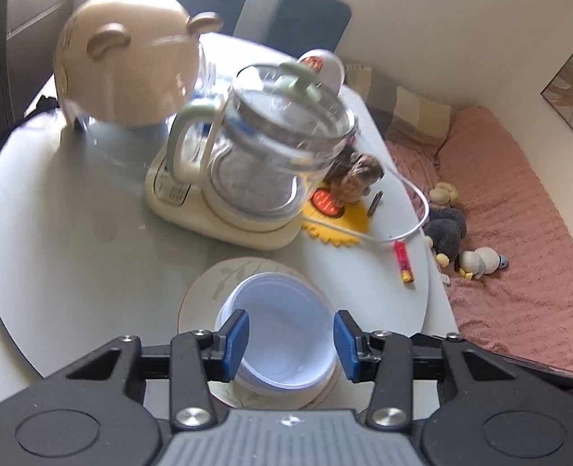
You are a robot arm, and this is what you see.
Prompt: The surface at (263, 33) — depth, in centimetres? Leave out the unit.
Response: 142.9

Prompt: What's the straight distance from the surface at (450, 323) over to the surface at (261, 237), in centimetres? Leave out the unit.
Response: 40.1

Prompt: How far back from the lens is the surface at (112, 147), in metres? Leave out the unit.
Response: 0.482

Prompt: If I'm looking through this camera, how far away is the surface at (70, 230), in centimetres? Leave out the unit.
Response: 37.7

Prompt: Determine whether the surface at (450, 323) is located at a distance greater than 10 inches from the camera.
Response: Yes.

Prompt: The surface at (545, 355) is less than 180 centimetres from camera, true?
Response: Yes.

